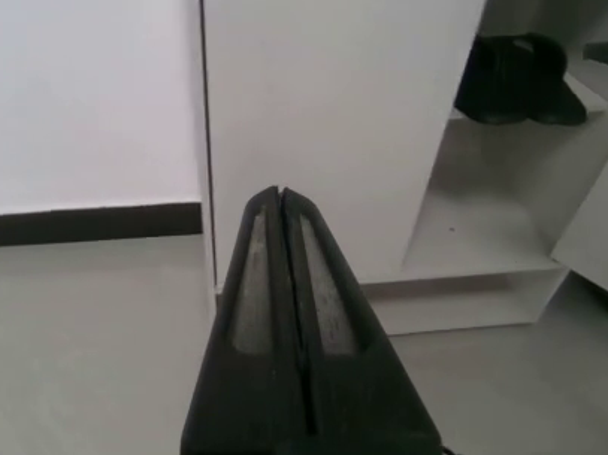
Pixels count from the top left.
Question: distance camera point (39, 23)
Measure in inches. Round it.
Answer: 21 in.

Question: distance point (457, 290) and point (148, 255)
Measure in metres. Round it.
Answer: 0.48 m.

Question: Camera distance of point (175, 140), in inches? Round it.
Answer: 27 in.

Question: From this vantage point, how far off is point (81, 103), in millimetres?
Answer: 612 mm.

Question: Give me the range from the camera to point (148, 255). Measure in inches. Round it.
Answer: 29 in.

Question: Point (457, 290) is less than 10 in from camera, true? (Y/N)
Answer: N.

